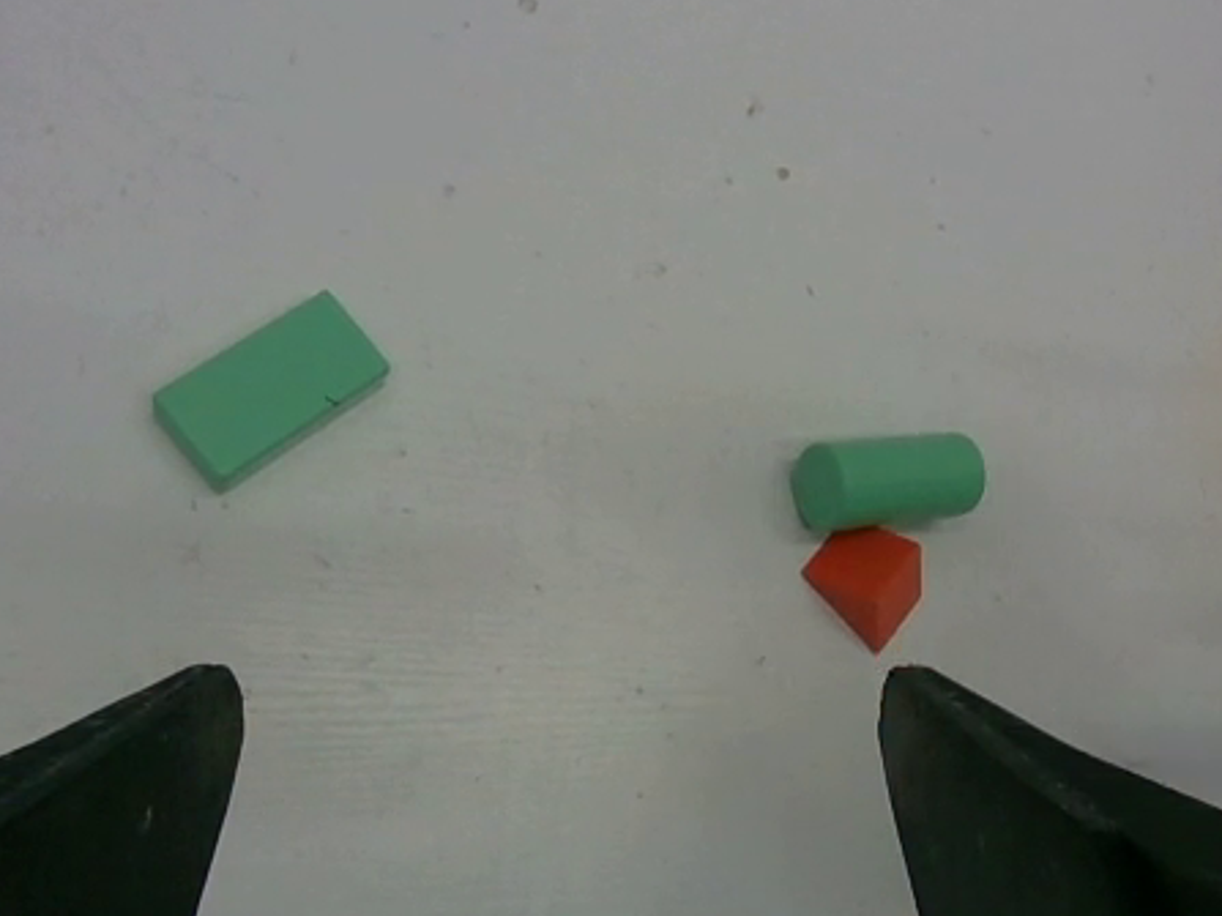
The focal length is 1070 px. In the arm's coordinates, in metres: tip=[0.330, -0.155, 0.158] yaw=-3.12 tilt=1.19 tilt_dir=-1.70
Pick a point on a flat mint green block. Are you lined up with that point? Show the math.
Flat mint green block: pixel (272, 386)
Going straight down, the gripper lands at: (375, 828)
Gap right in the picture ≈ -0.040 m
Gap up in the picture ≈ 0.115 m
Picture right, in the arm's axes = (cos(yaw), sin(yaw)) = (cos(-3.12), sin(-3.12)) = (-1.000, -0.022)
Picture up, in the arm's axes = (-sin(yaw), cos(yaw)) = (0.022, -1.000)
Move = gap right * picture right + gap up * picture up = -0.040 * (-1.000, -0.022) + 0.115 * (0.022, -1.000) = (0.043, -0.114) m
New position = tip + move = (0.330, -0.155) + (0.043, -0.114) = (0.373, -0.269) m
Distance to move = sqrt(0.043^2 + (-0.114)^2) = 0.122 m
Lined up (within 0.02 m)? 0.122 >= 0.02, so no
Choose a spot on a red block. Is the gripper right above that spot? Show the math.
Red block: pixel (865, 583)
Going straight down, the gripper lands at: (375, 828)
Gap right in the picture ≈ 0.150 m
Gap up in the picture ≈ 0.080 m
Picture right, in the arm's axes = (cos(yaw), sin(yaw)) = (cos(-3.12), sin(-3.12)) = (-1.000, -0.022)
Picture up, in the arm's axes = (-sin(yaw), cos(yaw)) = (0.022, -1.000)
Move = gap right * picture right + gap up * picture up = 0.150 * (-1.000, -0.022) + 0.080 * (0.022, -1.000) = (-0.148, -0.083) m
New position = tip + move = (0.330, -0.155) + (-0.148, -0.083) = (0.182, -0.238) m
Distance to move = sqrt((-0.148)^2 + (-0.083)^2) = 0.170 m
Lined up (within 0.02 m)? 0.170 >= 0.02, so no
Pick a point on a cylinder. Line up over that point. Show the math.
Cylinder: pixel (889, 479)
Going straight down, the gripper lands at: (375, 828)
Gap right in the picture ≈ 0.152 m
Gap up in the picture ≈ 0.112 m
Picture right, in the arm's axes = (cos(yaw), sin(yaw)) = (cos(-3.12), sin(-3.12)) = (-1.000, -0.022)
Picture up, in the arm's axes = (-sin(yaw), cos(yaw)) = (0.022, -1.000)
Move = gap right * picture right + gap up * picture up = 0.152 * (-1.000, -0.022) + 0.112 * (0.022, -1.000) = (-0.150, -0.115) m
New position = tip + move = (0.330, -0.155) + (-0.150, -0.115) = (0.180, -0.270) m
Distance to move = sqrt((-0.150)^2 + (-0.115)^2) = 0.189 m
Lined up before the move (within 0.02 m)? 0.189 >= 0.02, so no
